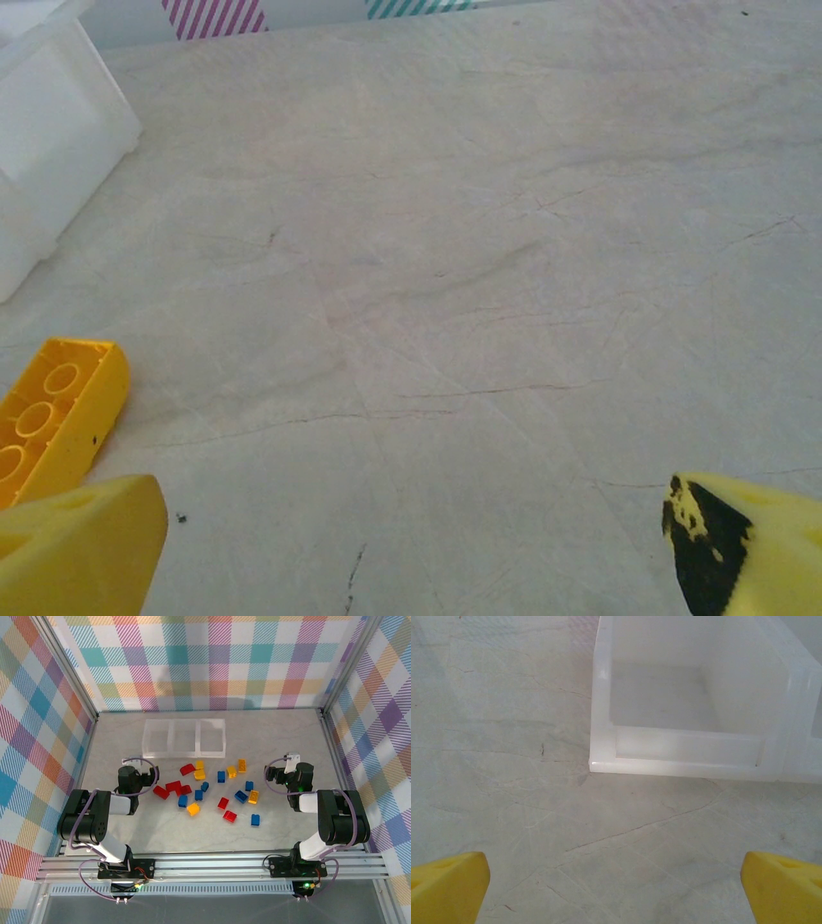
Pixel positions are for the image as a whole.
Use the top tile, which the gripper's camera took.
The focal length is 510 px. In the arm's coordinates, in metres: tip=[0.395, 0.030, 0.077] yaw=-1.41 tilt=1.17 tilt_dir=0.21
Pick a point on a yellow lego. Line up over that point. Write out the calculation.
Yellow lego: at (54, 417)
Going straight down, the gripper lands at: (441, 581)
Gap right in the image ≈ -0.131 m
Gap up in the image ≈ 0.051 m
Image right, in the arm's axes = (cos(yaw), sin(yaw)) = (cos(-1.41), sin(-1.41)) = (0.160, -0.987)
Image up, in the arm's axes = (-sin(yaw), cos(yaw)) = (0.987, 0.160)
Move = gap right × image right + gap up × image up = -0.131 × (0.160, -0.987) + 0.051 × (0.987, 0.160) = (0.029, 0.137) m
Goal = tip + move = (0.395, 0.030) + (0.029, 0.137) = (0.424, 0.167) m
Length of the move = √(0.029² + 0.137²) = 0.140 m
Lined up before moving (within 0.02 m)? 0.140 ≥ 0.02, so no
